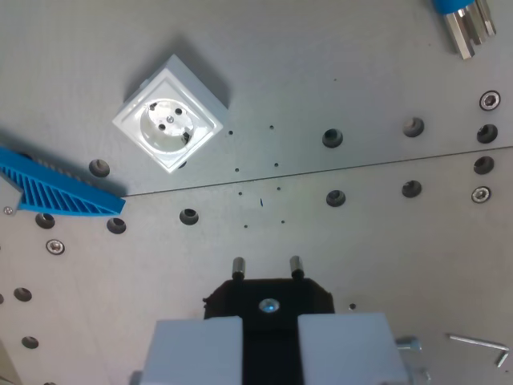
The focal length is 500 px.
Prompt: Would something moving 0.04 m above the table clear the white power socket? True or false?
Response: False

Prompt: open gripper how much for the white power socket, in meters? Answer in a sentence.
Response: The breadth of the white power socket is about 0.070 m.

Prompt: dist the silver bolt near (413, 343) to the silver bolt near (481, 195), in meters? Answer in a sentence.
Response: The straight-line distance between the silver bolt near (413, 343) and the silver bolt near (481, 195) is 0.179 m.

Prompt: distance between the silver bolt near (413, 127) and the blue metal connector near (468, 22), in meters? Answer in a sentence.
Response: Measured point to point, the silver bolt near (413, 127) and the blue metal connector near (468, 22) are 0.091 m apart.

